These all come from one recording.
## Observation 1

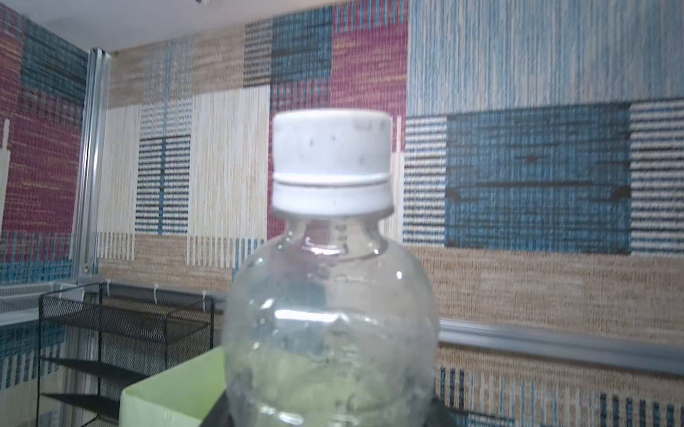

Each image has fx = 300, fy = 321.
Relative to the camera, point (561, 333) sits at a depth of 45.7 centimeters.
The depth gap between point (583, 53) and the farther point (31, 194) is 14.4 centimeters.
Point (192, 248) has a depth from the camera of 65.4 centimeters.
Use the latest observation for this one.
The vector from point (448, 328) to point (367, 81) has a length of 42.7 centimeters.
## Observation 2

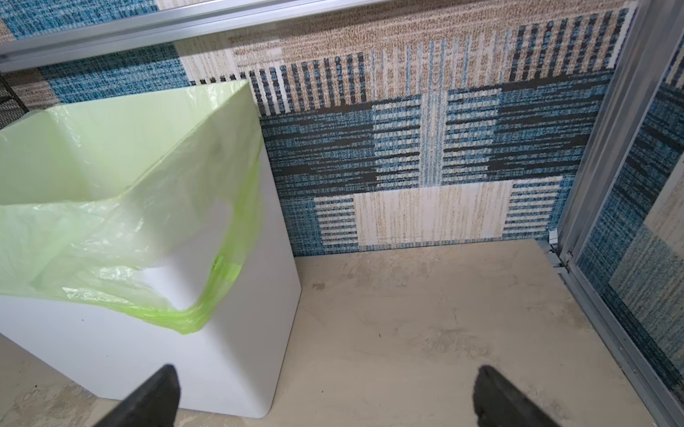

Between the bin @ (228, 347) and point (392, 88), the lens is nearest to the bin @ (228, 347).
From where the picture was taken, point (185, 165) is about 20.5 centimeters away.
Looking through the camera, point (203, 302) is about 23.1 centimeters away.
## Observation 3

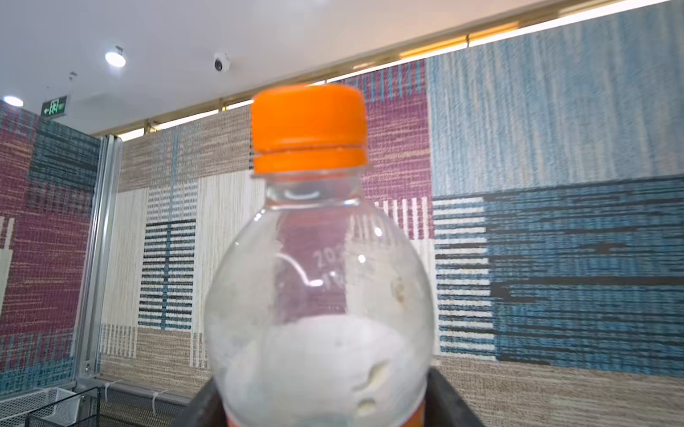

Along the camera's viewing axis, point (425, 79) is 48.7 centimeters out.
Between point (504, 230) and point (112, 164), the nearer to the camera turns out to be point (504, 230).
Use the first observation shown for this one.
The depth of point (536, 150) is 49.2 centimeters.
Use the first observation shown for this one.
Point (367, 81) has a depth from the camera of 56.2 centimeters.
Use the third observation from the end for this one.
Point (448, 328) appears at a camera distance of 48.8 centimeters.
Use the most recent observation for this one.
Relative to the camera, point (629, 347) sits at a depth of 36.6 centimeters.
